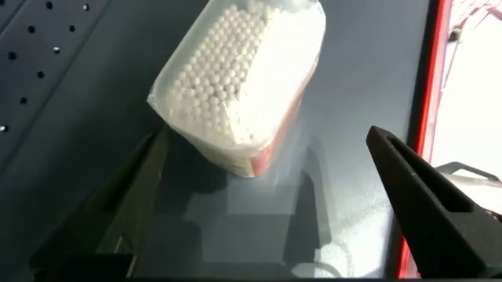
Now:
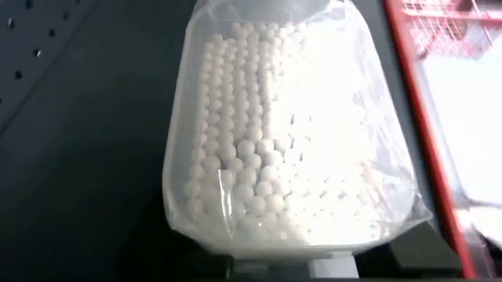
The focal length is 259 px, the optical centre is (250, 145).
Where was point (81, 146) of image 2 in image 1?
[142, 55]
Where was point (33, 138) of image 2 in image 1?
[109, 44]
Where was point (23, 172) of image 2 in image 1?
[103, 69]
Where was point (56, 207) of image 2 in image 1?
[124, 97]
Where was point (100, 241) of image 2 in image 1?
[152, 125]
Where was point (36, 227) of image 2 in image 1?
[112, 108]
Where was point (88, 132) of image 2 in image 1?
[148, 45]
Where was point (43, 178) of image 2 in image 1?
[116, 75]
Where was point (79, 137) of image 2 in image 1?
[142, 48]
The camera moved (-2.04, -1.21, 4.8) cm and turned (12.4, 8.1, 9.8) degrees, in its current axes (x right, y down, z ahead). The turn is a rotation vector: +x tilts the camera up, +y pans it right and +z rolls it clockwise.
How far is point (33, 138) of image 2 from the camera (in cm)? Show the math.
Match in image 1: (109, 44)
Lens distortion: small
With the camera's turn undone = (109, 44) rotated by (-12.4, -8.1, -9.8) degrees = (55, 127)
Disparity in x = 55 - 33 = 22 px
Pixels from centre = 55 - 250 = -195 px
Depth = (focal length * move right - pixels from centre * move ahead) / disparity = (259 * (-2.04) - (-195) * 4.8) / 22 = (-528.36 - (-936)) / 22 = 407.64 / 22 = 18.5 cm
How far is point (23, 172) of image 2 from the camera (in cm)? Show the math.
Match in image 1: (103, 69)
Lens distortion: small
With the camera's turn undone = (103, 69) rotated by (-12.4, -8.1, -9.8) degrees = (49, 153)
Disparity in x = 49 - 23 = 26 px
Pixels from centre = 49 - 250 = -201 px
Depth = (focal length * move right - pixels from centre * move ahead) / disparity = (259 * (-2.04) - (-201) * 4.8) / 26 = (-528.36 - (-964.8)) / 26 = 436.44 / 26 = 16.8 cm
